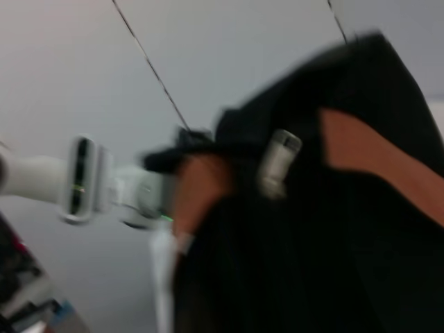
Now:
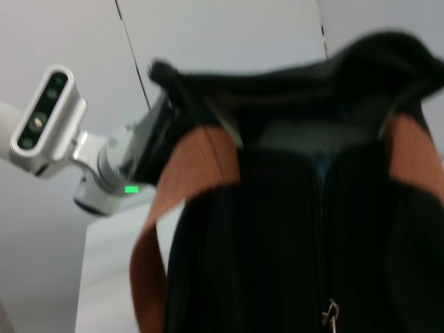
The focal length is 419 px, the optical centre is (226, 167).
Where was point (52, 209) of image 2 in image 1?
[109, 230]
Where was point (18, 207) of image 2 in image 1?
[79, 235]
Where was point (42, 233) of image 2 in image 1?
[106, 254]
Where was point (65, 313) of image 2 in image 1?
[145, 322]
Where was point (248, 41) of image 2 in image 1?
[250, 26]
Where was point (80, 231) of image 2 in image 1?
[139, 244]
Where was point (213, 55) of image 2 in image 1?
[220, 49]
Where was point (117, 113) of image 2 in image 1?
[145, 127]
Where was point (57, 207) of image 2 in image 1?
[113, 227]
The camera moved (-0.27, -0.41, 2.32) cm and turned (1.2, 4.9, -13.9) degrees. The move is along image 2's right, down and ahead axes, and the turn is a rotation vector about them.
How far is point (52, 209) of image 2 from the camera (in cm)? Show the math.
Match in image 1: (109, 230)
Lens distortion: small
With the camera's turn undone = (109, 230) rotated by (-1.2, -4.9, 13.9) degrees = (56, 206)
Shift in x = 56 - 52 = 4 px, too small to triangulate
Depth: about 82.8 cm
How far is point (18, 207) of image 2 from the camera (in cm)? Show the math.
Match in image 1: (79, 235)
Lens distortion: small
With the camera's turn undone = (79, 235) rotated by (-1.2, -4.9, 13.9) degrees = (23, 203)
Shift in x = 23 - 18 = 5 px, too small to triangulate
Depth: about 81.1 cm
